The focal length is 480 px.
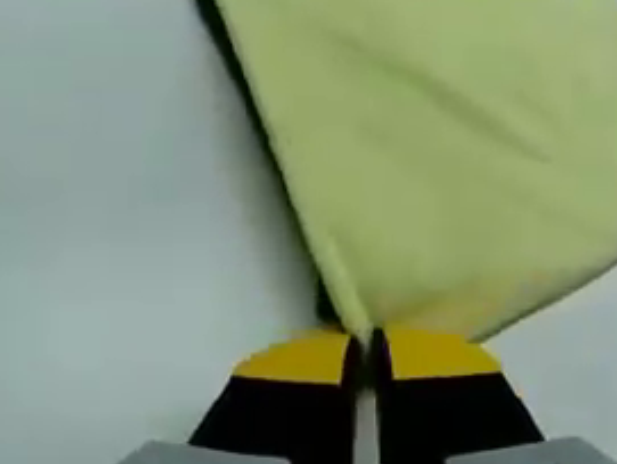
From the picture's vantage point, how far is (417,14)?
0.208 metres

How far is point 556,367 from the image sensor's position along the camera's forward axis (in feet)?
0.499

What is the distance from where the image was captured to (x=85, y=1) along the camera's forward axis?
169 millimetres

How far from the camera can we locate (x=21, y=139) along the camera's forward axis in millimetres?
137

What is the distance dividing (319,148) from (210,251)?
5.0 cm

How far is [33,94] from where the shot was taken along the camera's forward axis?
145 mm

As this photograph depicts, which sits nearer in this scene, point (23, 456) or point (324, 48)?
point (23, 456)

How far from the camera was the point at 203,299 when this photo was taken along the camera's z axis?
0.442 feet

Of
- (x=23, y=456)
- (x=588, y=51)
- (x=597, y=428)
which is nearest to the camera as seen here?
(x=23, y=456)

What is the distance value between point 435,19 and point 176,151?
0.142 metres

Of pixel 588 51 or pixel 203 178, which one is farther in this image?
pixel 588 51

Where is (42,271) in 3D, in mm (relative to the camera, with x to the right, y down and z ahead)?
(-75, 15, 123)

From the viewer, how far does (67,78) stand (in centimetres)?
15.2

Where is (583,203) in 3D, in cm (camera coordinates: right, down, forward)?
(11.5, -0.7, 18.0)

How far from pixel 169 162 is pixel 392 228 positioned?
0.074 m

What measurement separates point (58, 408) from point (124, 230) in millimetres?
56

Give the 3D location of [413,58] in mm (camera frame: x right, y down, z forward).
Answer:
(44, -72, 189)

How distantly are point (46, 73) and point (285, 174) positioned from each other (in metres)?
0.095

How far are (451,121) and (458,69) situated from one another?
0.111 feet

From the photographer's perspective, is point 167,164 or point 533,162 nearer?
point 167,164

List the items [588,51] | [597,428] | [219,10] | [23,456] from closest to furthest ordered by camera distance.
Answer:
1. [23,456]
2. [597,428]
3. [219,10]
4. [588,51]

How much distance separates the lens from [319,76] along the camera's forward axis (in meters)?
0.173

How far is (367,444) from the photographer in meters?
0.121
